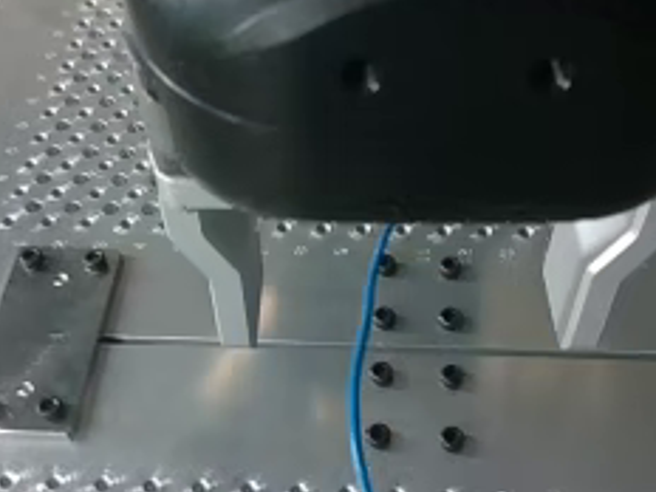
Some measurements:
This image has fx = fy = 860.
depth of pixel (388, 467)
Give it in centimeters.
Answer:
34.6 centimeters.
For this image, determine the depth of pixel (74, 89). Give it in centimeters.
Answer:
50.4 centimeters.
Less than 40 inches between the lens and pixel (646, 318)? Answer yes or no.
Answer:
Yes.
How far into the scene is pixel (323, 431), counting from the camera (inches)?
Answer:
14.1 inches.
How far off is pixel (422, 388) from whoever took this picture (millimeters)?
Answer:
368 millimeters.
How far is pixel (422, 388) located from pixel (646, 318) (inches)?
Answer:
4.2 inches.
